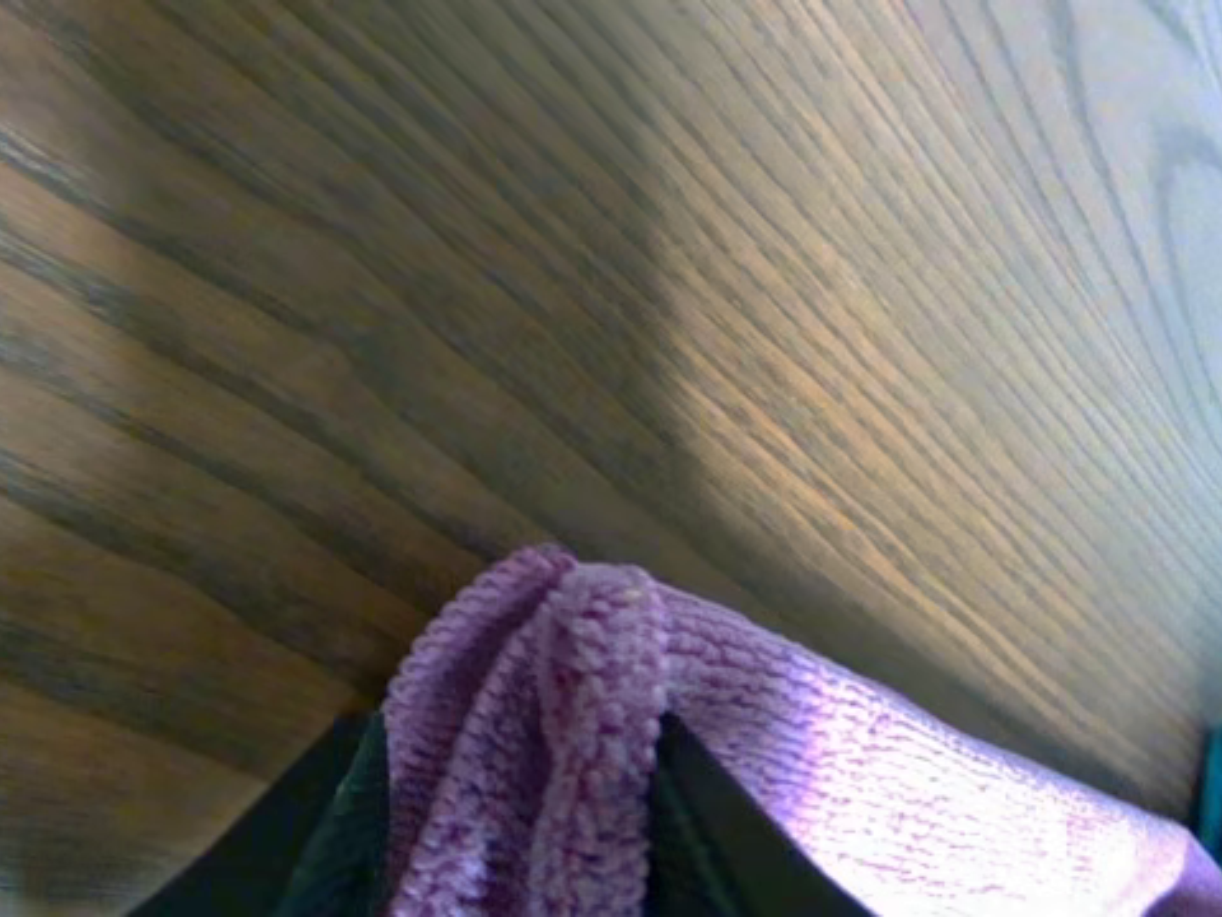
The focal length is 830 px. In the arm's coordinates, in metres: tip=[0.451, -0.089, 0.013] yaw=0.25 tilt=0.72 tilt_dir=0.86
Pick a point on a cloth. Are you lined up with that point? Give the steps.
Cloth: at (574, 650)
Going straight down, the gripper lands at: (496, 752)
Gap right in the image ≈ 0.003 m
Gap up in the image ≈ 0.015 m
Image right, in the arm's axes = (cos(yaw), sin(yaw)) = (cos(0.25), sin(0.25)) = (0.969, 0.247)
Image up, in the arm's axes = (-sin(yaw), cos(yaw)) = (-0.247, 0.969)
Move = gap right · image right + gap up · image up = 0.003 · (0.969, 0.247) + 0.015 · (-0.247, 0.969) = (-0.001, 0.015) m
Goal = tip + move = (0.451, -0.089) + (-0.001, 0.015) = (0.450, -0.074) m
Length of the move = √((-0.001)² + 0.015²) = 0.015 m
Lined up (within 0.02 m)? 0.015 < 0.02, so yes
